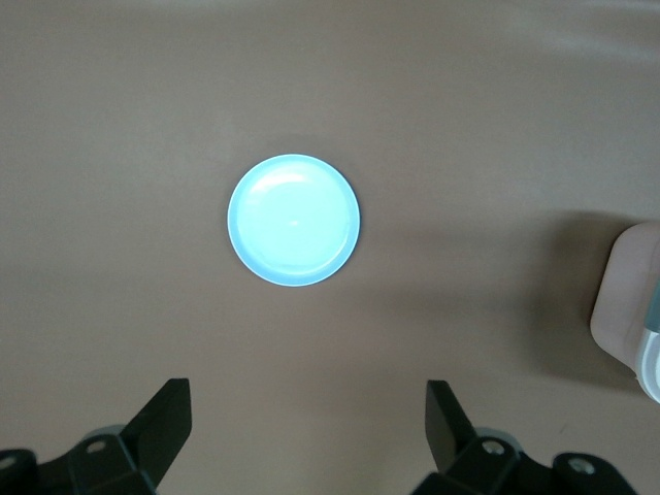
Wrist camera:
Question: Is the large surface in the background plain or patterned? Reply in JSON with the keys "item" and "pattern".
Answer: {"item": "background surface", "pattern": "plain"}

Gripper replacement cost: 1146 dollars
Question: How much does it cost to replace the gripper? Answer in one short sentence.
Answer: Replacing the gripper costs 1146 dollars.

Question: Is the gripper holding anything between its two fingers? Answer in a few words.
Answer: No, it's empty.

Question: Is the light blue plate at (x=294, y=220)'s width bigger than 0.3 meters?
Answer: No.

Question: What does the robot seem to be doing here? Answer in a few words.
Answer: Reaching toward a round object

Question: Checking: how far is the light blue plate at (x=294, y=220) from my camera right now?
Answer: Depth: 0.573 meters.

